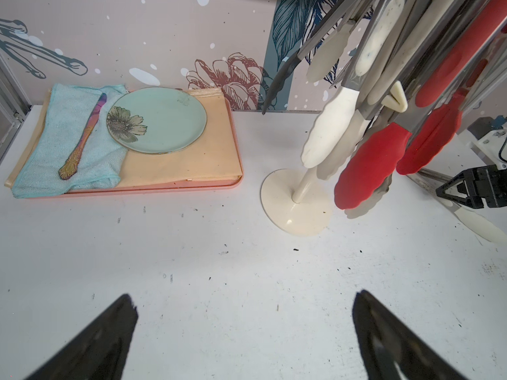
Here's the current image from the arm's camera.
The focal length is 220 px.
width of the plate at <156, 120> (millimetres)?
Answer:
197 millimetres
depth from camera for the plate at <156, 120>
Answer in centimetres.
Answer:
48.2 centimetres
